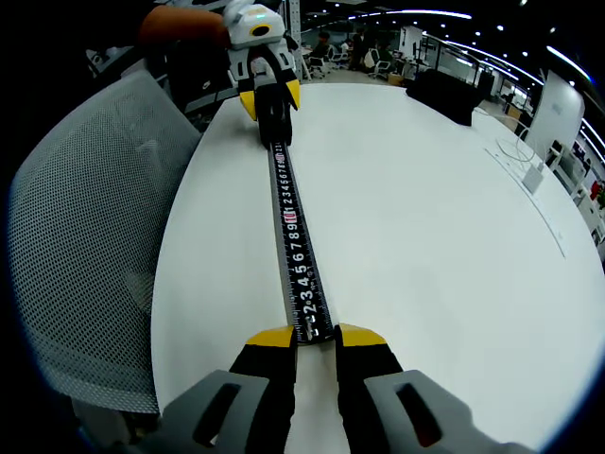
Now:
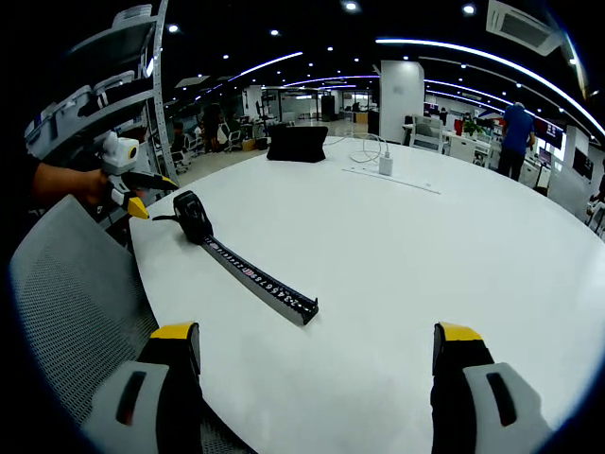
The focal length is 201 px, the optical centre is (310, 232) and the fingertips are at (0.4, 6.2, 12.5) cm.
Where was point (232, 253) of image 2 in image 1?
[291, 178]
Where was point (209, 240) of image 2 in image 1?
[279, 148]
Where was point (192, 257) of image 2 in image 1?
[251, 165]
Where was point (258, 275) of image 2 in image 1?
[297, 223]
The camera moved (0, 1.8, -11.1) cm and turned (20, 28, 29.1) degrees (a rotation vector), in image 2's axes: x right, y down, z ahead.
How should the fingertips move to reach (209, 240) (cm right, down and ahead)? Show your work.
In image 1: (279, 148)
Lens distortion: too large to triangulate
Depth by eye ~ 31.2 cm
Right of the camera ~ -17.2 cm
Down from the camera ~ 1.4 cm
Offset = (right, down, depth) - fingertips = (-17.2, 1.4, 31.2) - (0.4, 6.2, 12.5) = (-17.6, -4.8, 18.7) cm
Would the fingertips close on that exact spot? no
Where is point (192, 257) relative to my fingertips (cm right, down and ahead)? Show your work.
In image 1: (251, 165)
Lens distortion: too large to triangulate
Depth by eye ~ 29.0 cm
Right of the camera ~ -19.6 cm
Down from the camera ~ 4.2 cm
Offset = (right, down, depth) - fingertips = (-19.6, 4.2, 29.0) - (0.4, 6.2, 12.5) = (-20.0, -2.0, 16.5) cm
Would the fingertips close on that exact spot? no
